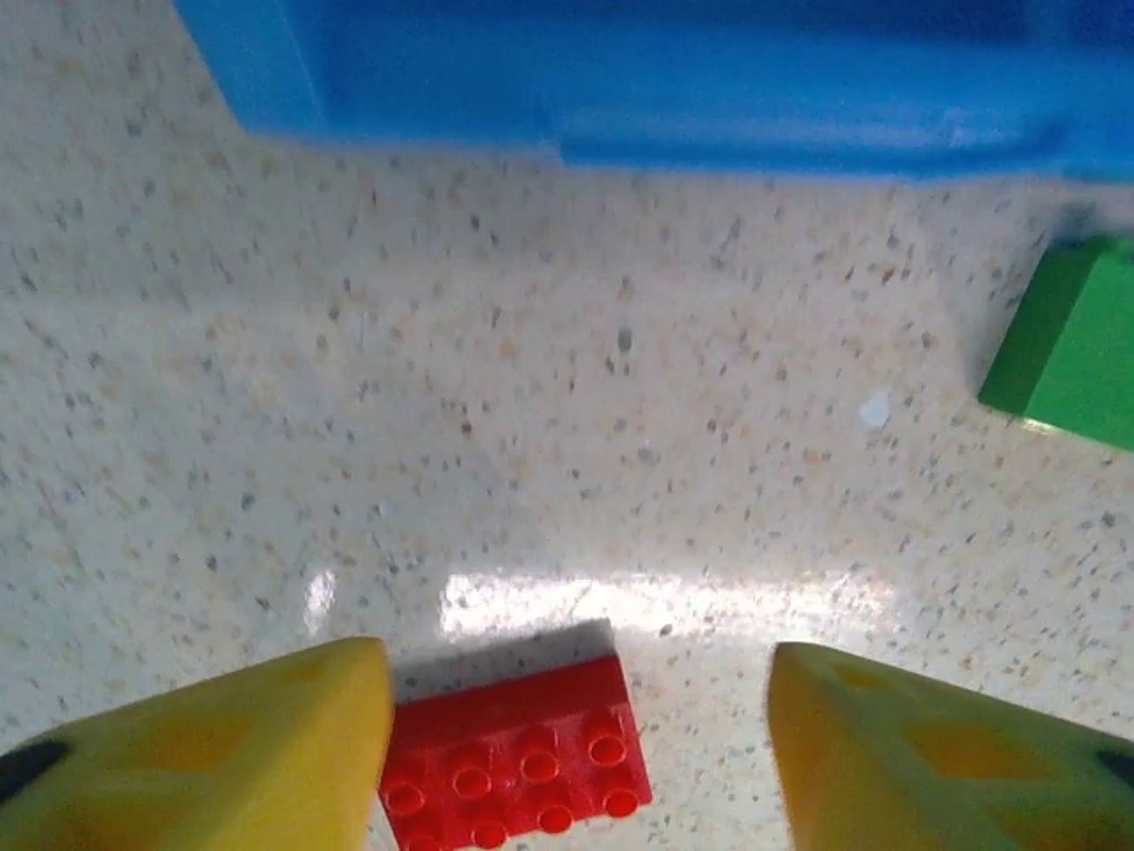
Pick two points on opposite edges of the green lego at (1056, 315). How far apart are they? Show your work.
Physical size ≈ 4.1 cm
Endpoints: (1056, 245), (1056, 428)
Size in pixels = 428 − 245 = 183 px
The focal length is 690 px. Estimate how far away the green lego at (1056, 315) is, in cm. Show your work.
Depth = focal length × physical size ÷ size in pixels = 690 × 4.1 ÷ 183 = 15.5 cm
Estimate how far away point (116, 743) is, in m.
0.064
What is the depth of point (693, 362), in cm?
15.9
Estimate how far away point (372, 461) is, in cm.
16.0
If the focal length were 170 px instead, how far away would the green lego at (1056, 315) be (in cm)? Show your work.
Depth = focal length × physical size ÷ size in pixels = 170 × 4.1 ÷ 183 = 3.8 cm
